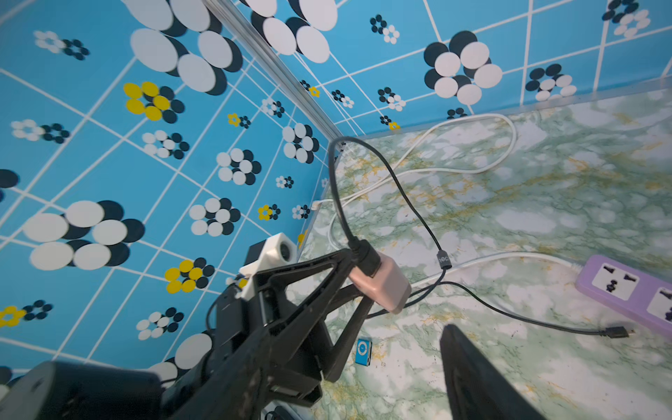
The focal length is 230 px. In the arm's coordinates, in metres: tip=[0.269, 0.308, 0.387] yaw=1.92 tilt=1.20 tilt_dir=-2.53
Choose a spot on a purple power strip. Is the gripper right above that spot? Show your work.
Purple power strip: pixel (612, 274)
Spot straight below the gripper: (491, 384)
Offset right in the picture: about 0.180 m
Offset up in the picture: about 0.104 m
Picture right, in the arm's axes = (cos(yaw), sin(yaw)) = (cos(1.92), sin(1.92)) = (-0.342, 0.940)
Picture up, in the arm's axes = (-sin(yaw), cos(yaw)) = (-0.940, -0.342)
Move = offset right * picture right + offset up * picture up = 0.180 * (-0.342, 0.940) + 0.104 * (-0.940, -0.342) = (-0.159, 0.134) m
New position = tip + move = (0.269, 0.308) + (-0.159, 0.134) = (0.110, 0.442) m
Length of the move = sqrt((-0.159)^2 + 0.134^2) = 0.208 m
Lined up (within 0.02 m)? 0.208 >= 0.02, so no
